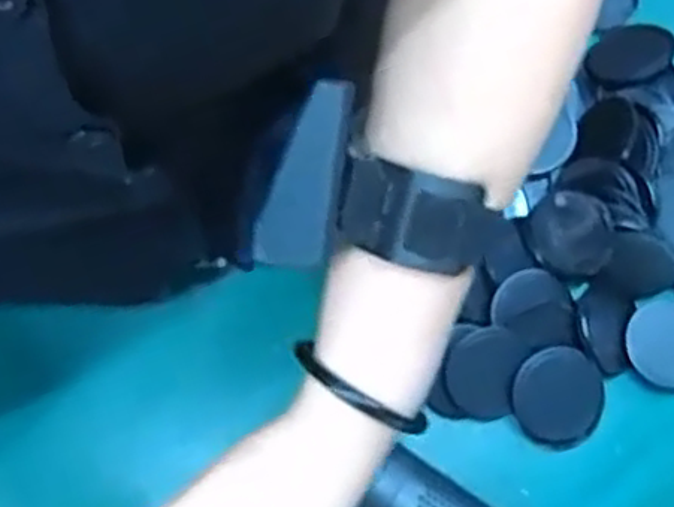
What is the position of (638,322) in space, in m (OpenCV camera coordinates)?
(0.174, 0.040, 0.537)

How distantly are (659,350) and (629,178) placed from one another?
10.0 centimetres

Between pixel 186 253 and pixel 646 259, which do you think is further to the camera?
pixel 646 259

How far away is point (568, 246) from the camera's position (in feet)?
1.753

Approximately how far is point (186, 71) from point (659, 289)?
0.367 metres

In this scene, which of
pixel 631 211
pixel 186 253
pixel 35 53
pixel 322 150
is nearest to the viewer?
pixel 35 53

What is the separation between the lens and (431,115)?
338 mm

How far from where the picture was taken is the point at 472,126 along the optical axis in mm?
336

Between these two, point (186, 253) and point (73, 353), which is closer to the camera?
point (186, 253)

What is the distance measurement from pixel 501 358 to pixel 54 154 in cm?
33.3

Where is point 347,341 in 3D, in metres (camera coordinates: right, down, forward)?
(0.004, 0.033, 0.352)

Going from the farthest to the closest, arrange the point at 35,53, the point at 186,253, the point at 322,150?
the point at 186,253 → the point at 322,150 → the point at 35,53

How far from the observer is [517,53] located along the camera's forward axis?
13.08 inches

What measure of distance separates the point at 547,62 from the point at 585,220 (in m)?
0.212

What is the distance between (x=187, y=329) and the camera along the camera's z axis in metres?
0.543

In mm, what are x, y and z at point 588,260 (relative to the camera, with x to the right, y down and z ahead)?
(143, 4, 529)

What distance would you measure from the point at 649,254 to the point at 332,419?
0.831ft

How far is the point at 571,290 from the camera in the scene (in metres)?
0.541

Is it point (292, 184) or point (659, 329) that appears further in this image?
point (659, 329)

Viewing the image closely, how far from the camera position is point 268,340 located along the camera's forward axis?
0.539 metres

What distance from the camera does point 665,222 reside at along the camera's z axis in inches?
21.22

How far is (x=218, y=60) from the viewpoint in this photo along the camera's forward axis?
25.5 cm

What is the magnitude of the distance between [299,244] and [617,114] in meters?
0.270
